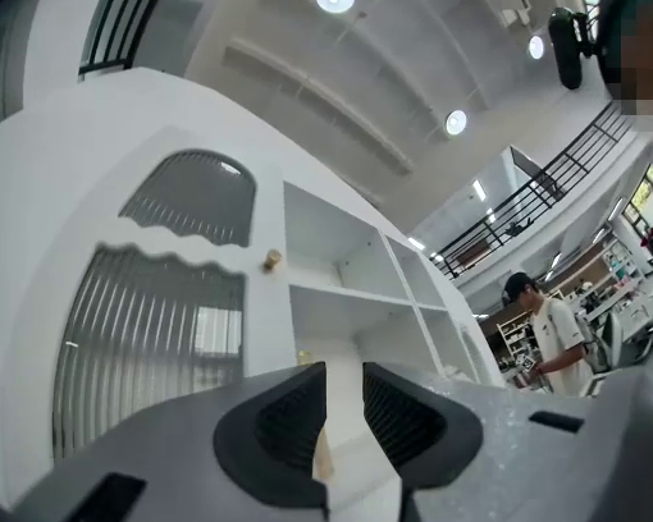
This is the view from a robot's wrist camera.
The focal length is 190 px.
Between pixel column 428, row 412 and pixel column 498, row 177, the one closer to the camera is pixel column 428, row 412.
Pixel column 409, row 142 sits 418.1 cm from the camera.
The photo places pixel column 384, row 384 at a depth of 8.2 cm.
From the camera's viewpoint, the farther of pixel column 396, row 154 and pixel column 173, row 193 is pixel column 396, row 154.
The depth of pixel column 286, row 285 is 26.0 cm.
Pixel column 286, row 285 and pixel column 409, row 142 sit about 537.1 cm from each other.
